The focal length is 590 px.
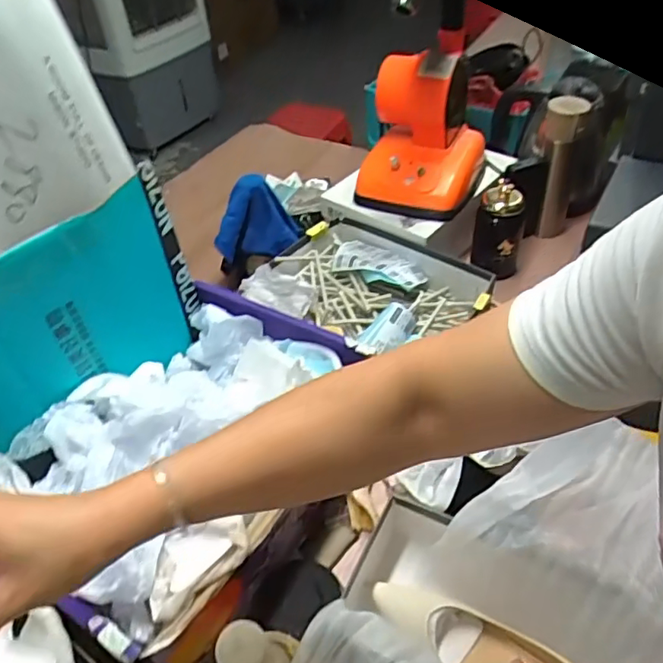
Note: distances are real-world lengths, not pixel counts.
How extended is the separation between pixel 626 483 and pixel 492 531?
0.140m

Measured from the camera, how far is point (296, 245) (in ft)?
3.245

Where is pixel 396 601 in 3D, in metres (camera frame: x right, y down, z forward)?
(0.068, 0.282, 0.615)

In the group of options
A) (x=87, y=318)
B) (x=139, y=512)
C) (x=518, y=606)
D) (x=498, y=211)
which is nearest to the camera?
(x=139, y=512)

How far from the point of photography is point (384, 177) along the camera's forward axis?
98.4 cm

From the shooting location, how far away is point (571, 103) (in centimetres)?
97.2

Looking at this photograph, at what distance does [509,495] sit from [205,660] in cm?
34.3

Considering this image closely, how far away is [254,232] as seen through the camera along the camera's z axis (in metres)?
0.949

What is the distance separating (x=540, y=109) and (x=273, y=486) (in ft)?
3.103

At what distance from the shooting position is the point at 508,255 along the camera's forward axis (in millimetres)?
974

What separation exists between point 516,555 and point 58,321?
0.530 metres

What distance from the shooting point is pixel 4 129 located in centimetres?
51.9

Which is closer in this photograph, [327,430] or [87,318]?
[327,430]

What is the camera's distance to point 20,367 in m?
0.620

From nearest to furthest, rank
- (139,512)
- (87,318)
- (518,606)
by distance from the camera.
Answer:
(139,512), (518,606), (87,318)

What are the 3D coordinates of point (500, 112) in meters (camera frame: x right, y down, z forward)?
(0.324, -0.421, 1.131)

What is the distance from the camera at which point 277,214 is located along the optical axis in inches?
37.73

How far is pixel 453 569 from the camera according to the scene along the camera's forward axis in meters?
0.605

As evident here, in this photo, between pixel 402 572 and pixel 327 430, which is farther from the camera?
pixel 402 572

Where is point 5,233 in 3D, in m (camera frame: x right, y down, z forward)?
(-0.310, -0.094, 0.562)

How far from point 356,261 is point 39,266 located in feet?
1.577

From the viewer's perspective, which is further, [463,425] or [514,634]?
[514,634]

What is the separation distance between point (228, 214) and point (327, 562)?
1.821ft
